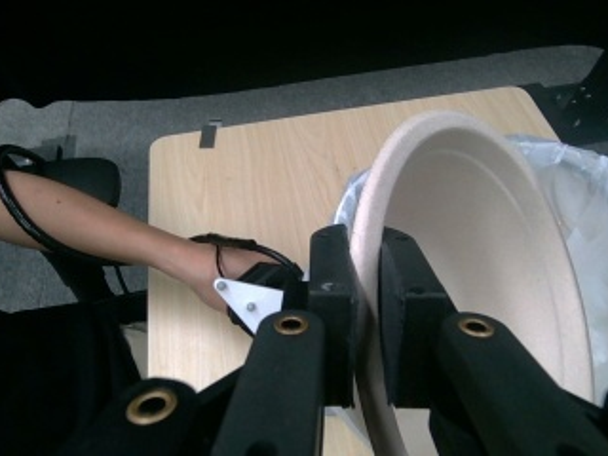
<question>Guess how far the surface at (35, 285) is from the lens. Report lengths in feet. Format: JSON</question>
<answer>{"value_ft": 4.1}</answer>
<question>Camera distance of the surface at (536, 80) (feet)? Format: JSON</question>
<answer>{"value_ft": 5.2}</answer>
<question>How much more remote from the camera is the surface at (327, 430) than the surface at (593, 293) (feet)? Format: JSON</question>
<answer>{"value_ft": 0.4}</answer>
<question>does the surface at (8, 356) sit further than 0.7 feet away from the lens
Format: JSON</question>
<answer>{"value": true}</answer>
